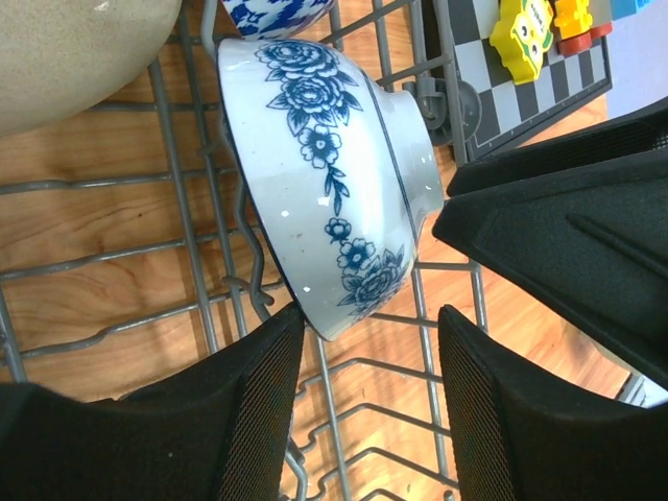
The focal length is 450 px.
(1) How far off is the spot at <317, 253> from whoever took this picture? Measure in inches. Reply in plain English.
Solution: Seen from the camera, the spot at <317, 253> lies at a depth of 5.2 in.
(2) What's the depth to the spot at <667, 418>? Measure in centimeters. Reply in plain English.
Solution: Along the camera's viewing axis, the spot at <667, 418> is 3.5 cm out.
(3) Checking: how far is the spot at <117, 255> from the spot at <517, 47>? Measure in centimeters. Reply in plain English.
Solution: Measured in 3D, the distance from the spot at <117, 255> to the spot at <517, 47> is 30.2 cm.
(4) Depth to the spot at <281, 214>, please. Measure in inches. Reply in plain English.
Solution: Along the camera's viewing axis, the spot at <281, 214> is 5.0 in out.
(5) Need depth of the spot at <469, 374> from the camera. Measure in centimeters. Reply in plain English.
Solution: The spot at <469, 374> is at a depth of 9.3 cm.
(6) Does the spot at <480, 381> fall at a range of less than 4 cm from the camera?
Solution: No.
